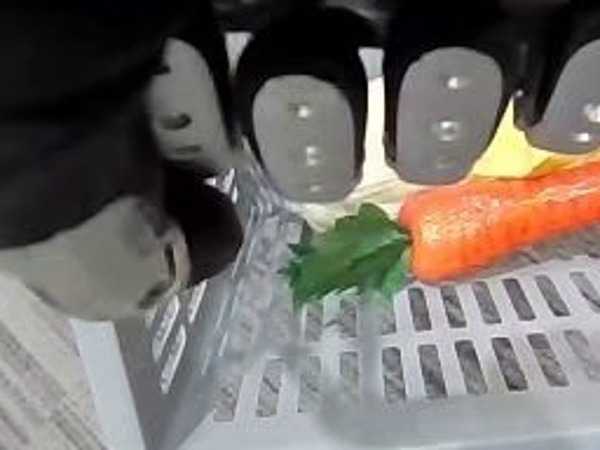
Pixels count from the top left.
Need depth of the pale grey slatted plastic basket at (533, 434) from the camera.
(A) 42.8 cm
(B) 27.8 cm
B
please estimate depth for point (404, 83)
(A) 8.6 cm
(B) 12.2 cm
A
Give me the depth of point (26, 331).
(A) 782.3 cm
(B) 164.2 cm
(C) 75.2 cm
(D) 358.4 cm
C
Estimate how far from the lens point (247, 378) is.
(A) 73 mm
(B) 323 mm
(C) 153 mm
B
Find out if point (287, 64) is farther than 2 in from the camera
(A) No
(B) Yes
B
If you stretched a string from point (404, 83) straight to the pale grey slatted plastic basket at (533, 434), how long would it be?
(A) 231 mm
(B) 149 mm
A
